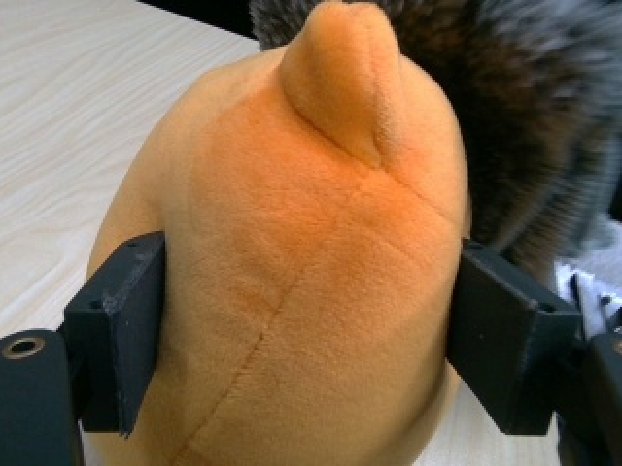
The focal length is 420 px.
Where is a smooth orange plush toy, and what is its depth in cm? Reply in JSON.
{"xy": [296, 177], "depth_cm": 7.6}
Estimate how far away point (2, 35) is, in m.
0.350
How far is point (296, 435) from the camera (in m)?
0.073
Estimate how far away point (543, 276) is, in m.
0.122
